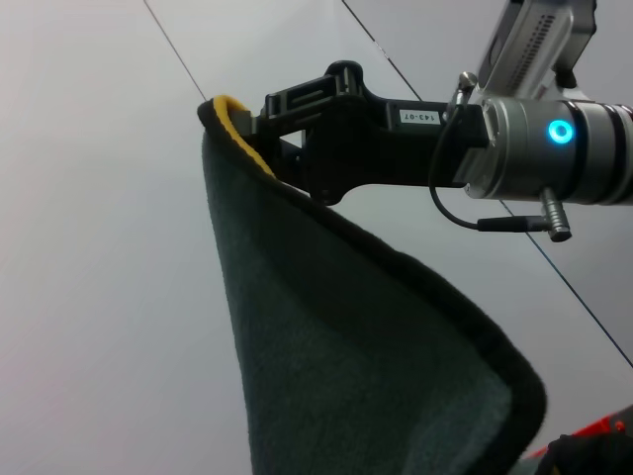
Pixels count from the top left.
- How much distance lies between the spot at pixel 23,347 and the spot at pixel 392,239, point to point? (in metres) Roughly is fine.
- Looks like 0.41m.
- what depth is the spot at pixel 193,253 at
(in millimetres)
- The camera is 608mm from the spot at pixel 193,253.
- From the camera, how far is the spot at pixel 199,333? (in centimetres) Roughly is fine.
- It's about 57cm away.
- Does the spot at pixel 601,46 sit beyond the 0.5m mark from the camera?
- Yes
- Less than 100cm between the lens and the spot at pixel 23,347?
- Yes
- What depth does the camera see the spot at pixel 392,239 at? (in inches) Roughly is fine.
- 29in, roughly.
